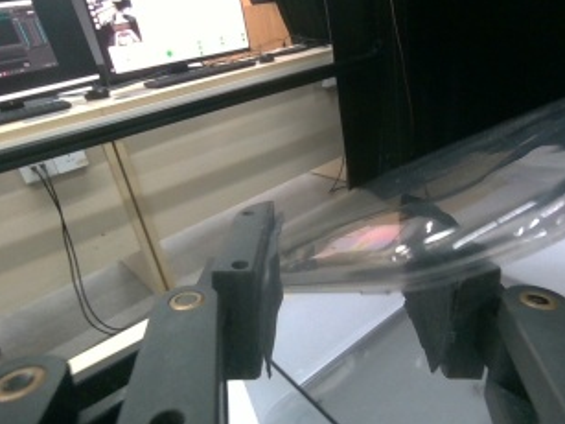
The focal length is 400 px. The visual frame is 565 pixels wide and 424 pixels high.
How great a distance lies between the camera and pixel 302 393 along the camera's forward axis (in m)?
0.25

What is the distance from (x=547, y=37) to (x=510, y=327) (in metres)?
1.29

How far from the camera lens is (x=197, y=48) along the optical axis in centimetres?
164.7

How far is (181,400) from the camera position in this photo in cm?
5.1

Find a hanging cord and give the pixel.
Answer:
(61,229)

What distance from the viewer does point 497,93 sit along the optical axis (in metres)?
1.22

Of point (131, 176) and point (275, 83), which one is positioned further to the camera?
point (131, 176)

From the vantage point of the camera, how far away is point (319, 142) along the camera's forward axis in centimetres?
177.6

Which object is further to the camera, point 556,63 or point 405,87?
point 405,87

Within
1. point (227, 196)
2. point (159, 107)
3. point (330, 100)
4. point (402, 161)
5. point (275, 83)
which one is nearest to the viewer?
point (159, 107)

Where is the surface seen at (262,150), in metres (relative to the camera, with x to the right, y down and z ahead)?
(-0.079, -0.248, 1.614)

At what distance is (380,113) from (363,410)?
1.30 metres

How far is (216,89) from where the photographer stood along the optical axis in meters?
1.09

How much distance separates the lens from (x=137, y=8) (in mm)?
1491

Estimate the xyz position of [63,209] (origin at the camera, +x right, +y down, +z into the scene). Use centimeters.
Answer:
(-65.3, -0.8, 122.1)

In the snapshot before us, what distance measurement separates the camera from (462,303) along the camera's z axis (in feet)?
0.25

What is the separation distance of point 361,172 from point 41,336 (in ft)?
4.32

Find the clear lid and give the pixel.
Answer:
(497,190)

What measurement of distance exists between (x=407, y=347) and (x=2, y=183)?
121.1cm
